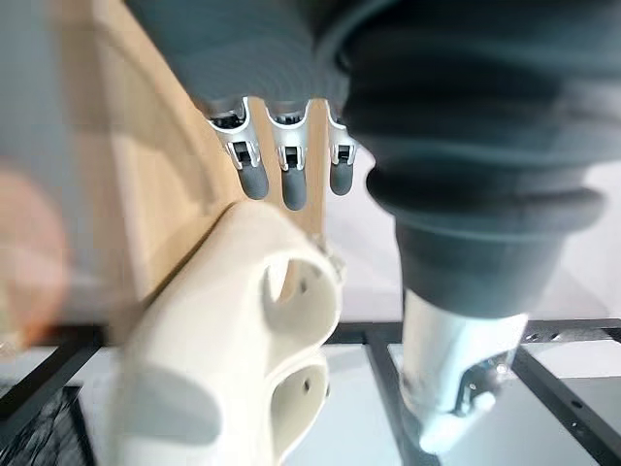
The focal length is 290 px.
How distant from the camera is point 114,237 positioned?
0.349ft

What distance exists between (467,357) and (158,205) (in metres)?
0.11

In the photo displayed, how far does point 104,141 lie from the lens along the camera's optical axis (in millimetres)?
94

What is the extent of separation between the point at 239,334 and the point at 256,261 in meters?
0.03

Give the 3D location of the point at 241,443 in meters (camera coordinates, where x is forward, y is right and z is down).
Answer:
(0.112, -0.030, 0.077)

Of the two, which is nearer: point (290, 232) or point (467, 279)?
point (467, 279)

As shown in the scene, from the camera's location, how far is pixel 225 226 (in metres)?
0.13

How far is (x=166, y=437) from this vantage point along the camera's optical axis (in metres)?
0.09

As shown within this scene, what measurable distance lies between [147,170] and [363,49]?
87 mm

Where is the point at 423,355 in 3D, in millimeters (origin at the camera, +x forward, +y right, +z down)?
(68, 24, 27)

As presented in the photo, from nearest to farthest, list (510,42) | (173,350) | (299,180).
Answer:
(510,42)
(173,350)
(299,180)

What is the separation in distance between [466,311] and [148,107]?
0.11m

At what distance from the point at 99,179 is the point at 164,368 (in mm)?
66

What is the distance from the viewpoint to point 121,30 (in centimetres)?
8.9

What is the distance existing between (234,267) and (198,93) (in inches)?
2.69

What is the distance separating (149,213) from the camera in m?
0.10

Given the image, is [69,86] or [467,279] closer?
[467,279]

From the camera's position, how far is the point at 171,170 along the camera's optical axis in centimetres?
11.2

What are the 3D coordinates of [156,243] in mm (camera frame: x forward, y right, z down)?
(107, -59, 1)

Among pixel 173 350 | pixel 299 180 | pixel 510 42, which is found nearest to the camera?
pixel 510 42

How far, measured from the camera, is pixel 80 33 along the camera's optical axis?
8.9 centimetres

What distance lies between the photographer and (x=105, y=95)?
90 mm
